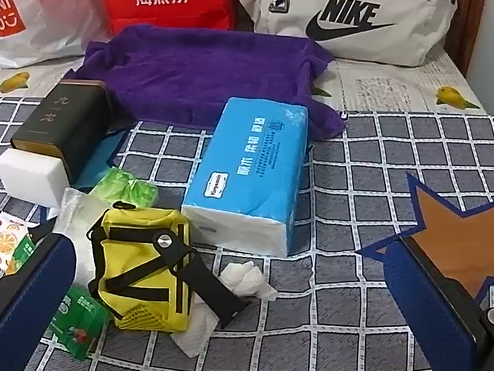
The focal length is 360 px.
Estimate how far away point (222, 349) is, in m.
0.243
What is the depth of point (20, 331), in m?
0.067
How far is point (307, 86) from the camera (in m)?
0.453
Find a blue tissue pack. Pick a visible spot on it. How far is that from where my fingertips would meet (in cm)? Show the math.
Where the fingertips would meet: pixel (233, 233), depth: about 12.9 cm
Blue tissue pack: pixel (240, 195), depth: about 29.1 cm
Forward = object depth - fingertip depth = 29.1 - 12.9 = 16.2 cm
Right of the fingertips: about 0.7 cm
Down from the fingertips: about 1.4 cm
Total distance = sqrt(forward^2 + right^2 + down^2) = sqrt(16.2^2 + 0.7^2 + 1.4^2) = 16.3 cm
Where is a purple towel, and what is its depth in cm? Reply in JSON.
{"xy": [168, 75], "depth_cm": 54.1}
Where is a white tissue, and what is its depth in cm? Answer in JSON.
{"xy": [244, 278], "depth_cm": 27.1}
